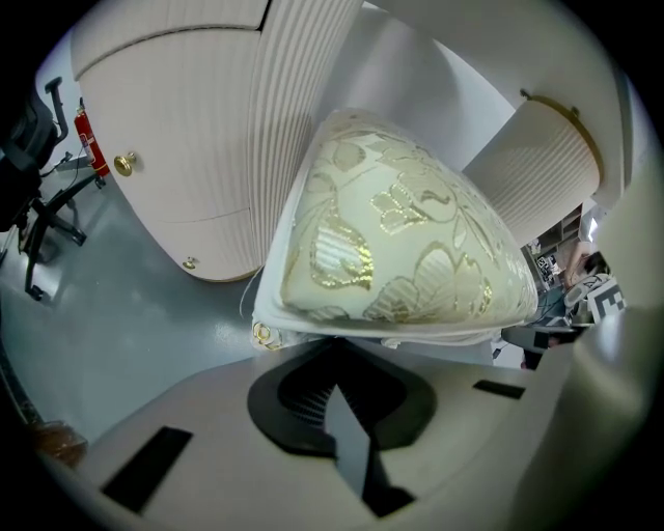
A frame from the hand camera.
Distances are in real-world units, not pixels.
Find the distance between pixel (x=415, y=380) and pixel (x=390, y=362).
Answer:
18 mm.
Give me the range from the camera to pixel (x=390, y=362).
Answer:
73 mm.
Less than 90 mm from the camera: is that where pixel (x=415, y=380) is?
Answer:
Yes.
